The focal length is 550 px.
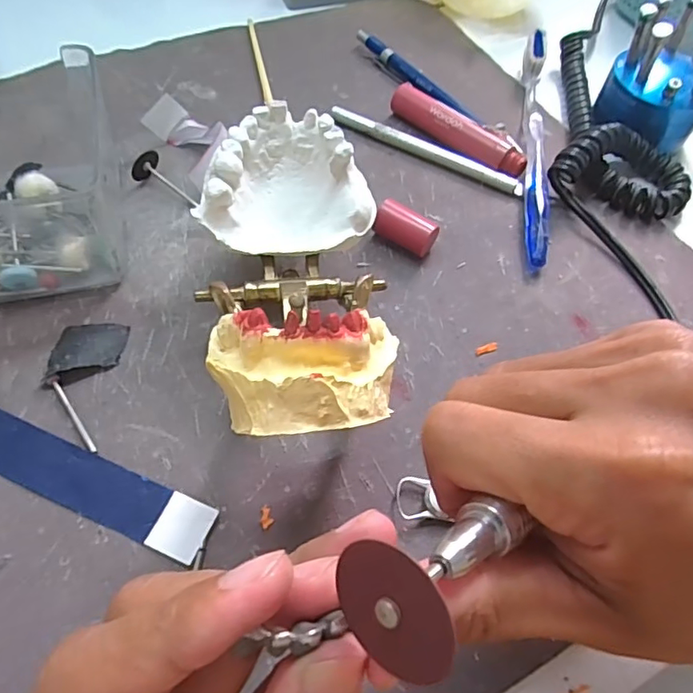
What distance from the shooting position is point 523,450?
0.118 metres

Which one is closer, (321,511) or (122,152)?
(321,511)

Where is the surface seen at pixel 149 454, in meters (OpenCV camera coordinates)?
(-0.077, 0.042, 0.213)

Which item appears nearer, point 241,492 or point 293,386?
point 293,386

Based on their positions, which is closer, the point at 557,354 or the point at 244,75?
the point at 557,354

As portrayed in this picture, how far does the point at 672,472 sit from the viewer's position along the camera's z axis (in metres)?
0.105

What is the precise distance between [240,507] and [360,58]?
0.296m

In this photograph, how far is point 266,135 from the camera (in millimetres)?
232

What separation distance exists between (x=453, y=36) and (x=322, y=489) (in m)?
0.329

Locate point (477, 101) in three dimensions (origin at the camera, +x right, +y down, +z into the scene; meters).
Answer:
(0.084, -0.158, 0.352)

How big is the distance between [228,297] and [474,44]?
0.280 meters

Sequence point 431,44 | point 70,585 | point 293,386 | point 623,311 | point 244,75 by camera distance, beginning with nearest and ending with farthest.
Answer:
point 293,386, point 70,585, point 623,311, point 244,75, point 431,44

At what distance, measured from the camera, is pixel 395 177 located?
0.304 meters

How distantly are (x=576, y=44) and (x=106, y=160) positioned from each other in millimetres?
301

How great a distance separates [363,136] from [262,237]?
0.128 m

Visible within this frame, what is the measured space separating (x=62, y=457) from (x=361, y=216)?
15.0cm

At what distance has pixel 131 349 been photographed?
23.6 cm

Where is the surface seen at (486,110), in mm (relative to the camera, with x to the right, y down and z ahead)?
(89, -150, 348)

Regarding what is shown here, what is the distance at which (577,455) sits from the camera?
113mm

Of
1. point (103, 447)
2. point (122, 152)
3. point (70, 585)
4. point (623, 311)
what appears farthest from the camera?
point (122, 152)

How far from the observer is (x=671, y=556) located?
0.359 feet

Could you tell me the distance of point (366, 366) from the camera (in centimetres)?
16.7

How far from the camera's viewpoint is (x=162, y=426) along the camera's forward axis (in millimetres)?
219
